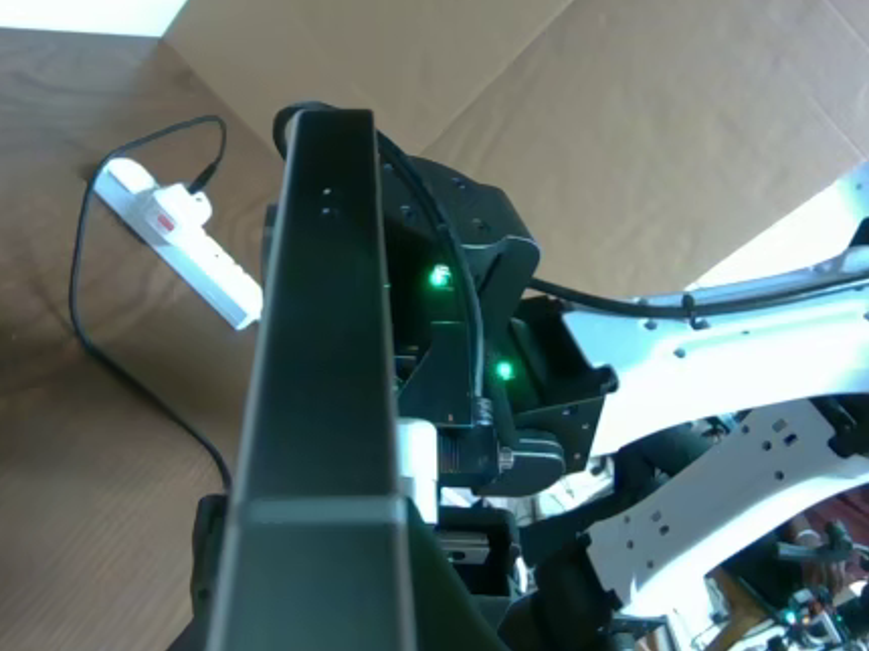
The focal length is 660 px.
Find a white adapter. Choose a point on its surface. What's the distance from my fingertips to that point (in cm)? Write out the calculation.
Where the fingertips would meet: at (350, 532), depth ~ 9.5 cm
White adapter: at (164, 211), depth ~ 59.7 cm
Ahead = object depth - fingertip depth = 59.7 - 9.5 = 50.2 cm
Right of the fingertips ~ -17.4 cm
Down from the fingertips ~ -11.5 cm
Distance = sqrt(ahead**2 + right**2 + down**2) = sqrt(50.2**2 + (-17.4)**2 + (-11.5)**2) = 54.4 cm
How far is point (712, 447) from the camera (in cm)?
42.2
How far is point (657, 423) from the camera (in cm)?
29.7
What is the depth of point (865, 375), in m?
0.307
